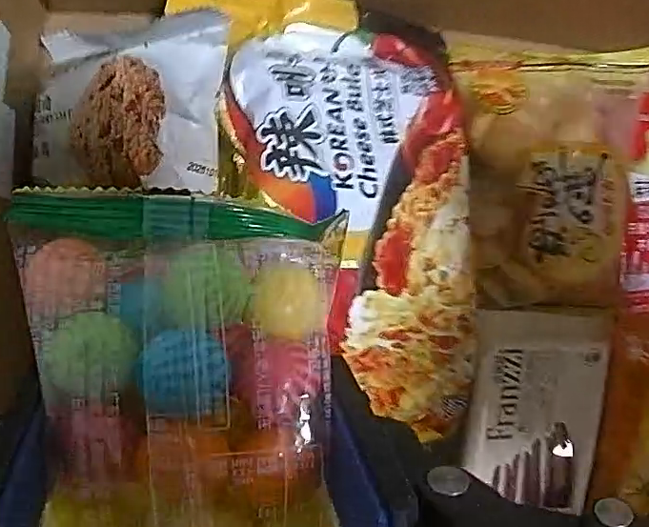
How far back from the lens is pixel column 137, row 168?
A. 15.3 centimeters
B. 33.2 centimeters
A
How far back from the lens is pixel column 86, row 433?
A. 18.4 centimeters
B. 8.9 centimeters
B
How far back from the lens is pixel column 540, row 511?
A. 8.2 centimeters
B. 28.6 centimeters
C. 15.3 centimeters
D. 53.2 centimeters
A
